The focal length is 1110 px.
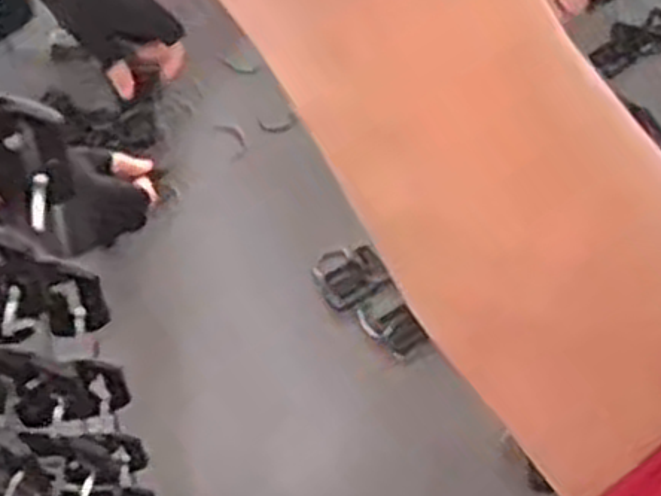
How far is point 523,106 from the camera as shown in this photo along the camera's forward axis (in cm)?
23.2

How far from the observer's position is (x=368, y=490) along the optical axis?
2.735 feet

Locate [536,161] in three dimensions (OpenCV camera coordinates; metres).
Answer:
(0.044, -0.019, 0.238)

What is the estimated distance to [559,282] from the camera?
0.25 m

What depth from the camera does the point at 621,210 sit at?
0.841 ft

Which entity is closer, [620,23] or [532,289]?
[532,289]

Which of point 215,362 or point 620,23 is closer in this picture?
point 215,362

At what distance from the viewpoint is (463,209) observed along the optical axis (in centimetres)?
24.3

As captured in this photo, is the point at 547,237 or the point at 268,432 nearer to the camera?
the point at 547,237

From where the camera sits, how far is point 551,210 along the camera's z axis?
24.4 centimetres

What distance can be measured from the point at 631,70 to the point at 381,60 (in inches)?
36.06

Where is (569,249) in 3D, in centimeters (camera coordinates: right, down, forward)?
(5.4, 0.0, 24.9)

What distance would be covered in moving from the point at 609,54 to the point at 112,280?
1.837 ft

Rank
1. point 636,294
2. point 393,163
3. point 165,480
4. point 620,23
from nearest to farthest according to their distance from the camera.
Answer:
point 393,163, point 636,294, point 165,480, point 620,23

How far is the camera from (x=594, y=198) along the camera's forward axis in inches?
9.83

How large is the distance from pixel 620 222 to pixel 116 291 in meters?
0.60

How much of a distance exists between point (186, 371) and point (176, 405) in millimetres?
26

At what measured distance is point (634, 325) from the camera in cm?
26.8

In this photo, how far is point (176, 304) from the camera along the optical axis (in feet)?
2.72

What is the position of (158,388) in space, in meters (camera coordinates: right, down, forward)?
(-0.126, 0.103, 0.820)

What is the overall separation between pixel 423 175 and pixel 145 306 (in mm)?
604

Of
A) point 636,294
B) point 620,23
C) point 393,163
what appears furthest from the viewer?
point 620,23

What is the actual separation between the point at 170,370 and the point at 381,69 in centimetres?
63.2
